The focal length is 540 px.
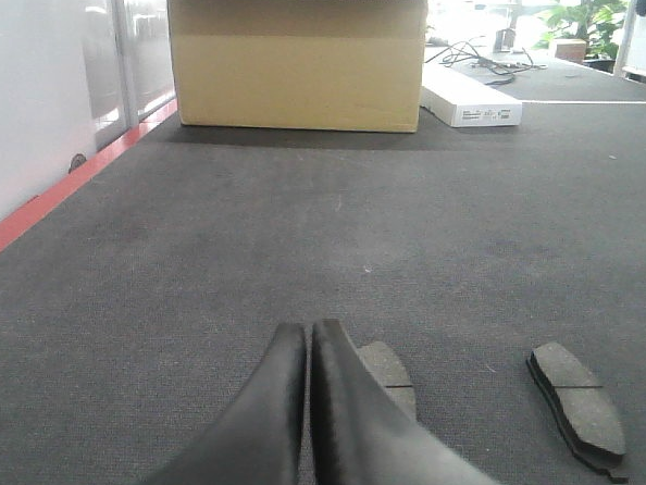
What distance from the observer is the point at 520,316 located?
44.6cm

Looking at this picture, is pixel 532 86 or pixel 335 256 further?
pixel 532 86

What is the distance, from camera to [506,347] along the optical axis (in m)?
0.408

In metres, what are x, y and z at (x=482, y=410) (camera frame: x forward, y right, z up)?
(0.349, 0.101, -0.106)

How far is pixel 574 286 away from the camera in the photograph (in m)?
0.493

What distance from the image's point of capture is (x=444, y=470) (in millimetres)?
68

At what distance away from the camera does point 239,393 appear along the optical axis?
0.281 feet

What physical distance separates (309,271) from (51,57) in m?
0.537

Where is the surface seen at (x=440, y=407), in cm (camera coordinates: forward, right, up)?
(35.1, 7.5, -10.5)

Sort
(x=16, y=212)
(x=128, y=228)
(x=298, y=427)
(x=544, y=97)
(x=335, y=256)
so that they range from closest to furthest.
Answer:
(x=298, y=427) → (x=335, y=256) → (x=128, y=228) → (x=16, y=212) → (x=544, y=97)

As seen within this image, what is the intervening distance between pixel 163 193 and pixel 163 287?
0.249m

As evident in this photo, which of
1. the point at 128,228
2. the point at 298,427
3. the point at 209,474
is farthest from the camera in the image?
the point at 128,228

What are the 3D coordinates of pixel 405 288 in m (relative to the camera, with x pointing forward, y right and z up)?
(0.483, 0.073, -0.041)

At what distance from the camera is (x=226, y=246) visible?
552mm

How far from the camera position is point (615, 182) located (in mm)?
766

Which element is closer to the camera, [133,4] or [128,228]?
[128,228]

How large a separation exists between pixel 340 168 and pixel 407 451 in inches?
29.39

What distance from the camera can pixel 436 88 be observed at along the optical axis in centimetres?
117.5

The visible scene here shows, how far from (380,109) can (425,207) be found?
37.8 centimetres

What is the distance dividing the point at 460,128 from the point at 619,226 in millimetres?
469

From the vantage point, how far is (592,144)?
3.145ft

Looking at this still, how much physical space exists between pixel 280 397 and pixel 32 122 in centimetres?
74.3

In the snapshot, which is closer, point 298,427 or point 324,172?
point 298,427
